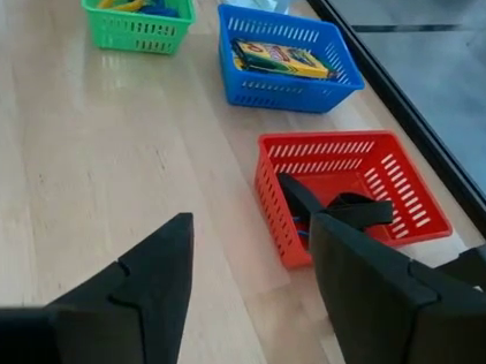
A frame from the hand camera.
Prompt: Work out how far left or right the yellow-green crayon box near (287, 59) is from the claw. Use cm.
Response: right: 6.3

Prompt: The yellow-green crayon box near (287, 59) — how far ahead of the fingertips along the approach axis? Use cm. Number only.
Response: 34.6

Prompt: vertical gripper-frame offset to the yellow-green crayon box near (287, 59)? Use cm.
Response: up: 1.9

